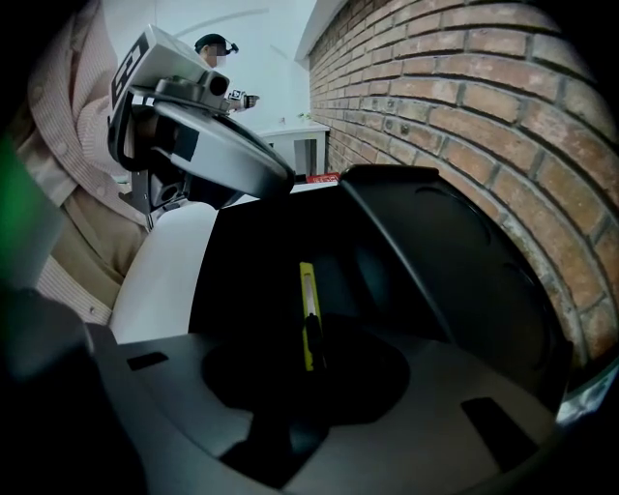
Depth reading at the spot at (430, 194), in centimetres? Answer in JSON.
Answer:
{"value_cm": 11.7}
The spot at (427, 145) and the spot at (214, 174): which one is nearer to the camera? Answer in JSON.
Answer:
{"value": "spot at (214, 174)"}
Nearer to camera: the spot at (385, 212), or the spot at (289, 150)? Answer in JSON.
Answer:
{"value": "spot at (385, 212)"}
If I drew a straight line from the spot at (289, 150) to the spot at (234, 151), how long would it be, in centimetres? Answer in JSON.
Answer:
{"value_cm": 119.1}
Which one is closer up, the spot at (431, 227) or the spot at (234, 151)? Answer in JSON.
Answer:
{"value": "spot at (234, 151)"}
